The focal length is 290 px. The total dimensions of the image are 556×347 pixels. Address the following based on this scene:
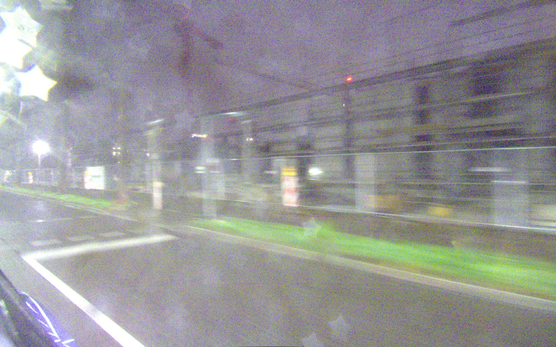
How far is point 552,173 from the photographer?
43.0ft

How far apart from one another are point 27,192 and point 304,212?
75.6 ft

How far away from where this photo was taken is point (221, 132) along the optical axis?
26.2m

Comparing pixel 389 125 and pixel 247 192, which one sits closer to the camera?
pixel 247 192

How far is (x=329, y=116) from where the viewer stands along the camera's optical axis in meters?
19.1

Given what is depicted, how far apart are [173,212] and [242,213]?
108 inches

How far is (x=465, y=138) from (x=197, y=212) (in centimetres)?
1326

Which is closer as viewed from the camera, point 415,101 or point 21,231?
point 21,231

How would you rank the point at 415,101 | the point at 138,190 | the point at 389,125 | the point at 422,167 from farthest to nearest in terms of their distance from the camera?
1. the point at 138,190
2. the point at 422,167
3. the point at 389,125
4. the point at 415,101

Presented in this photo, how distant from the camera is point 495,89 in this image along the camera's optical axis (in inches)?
534

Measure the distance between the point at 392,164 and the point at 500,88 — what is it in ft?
20.6

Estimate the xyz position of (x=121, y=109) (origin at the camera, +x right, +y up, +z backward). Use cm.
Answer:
(-673, 270, -1278)

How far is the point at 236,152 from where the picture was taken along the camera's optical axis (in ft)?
87.5

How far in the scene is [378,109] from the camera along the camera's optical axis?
17060 millimetres

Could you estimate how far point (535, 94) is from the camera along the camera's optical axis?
13.4m

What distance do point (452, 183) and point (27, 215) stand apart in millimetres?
20341

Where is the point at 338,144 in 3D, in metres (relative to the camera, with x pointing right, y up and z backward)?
(4.47, 1.90, -19.94)

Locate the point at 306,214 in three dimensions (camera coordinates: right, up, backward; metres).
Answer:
(1.08, -1.34, -9.44)

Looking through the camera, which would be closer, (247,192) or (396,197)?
(396,197)

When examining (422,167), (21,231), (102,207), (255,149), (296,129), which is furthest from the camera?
(255,149)

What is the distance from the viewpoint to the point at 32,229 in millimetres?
8127

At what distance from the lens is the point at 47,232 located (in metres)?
7.72

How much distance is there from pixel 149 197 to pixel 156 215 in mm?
6129
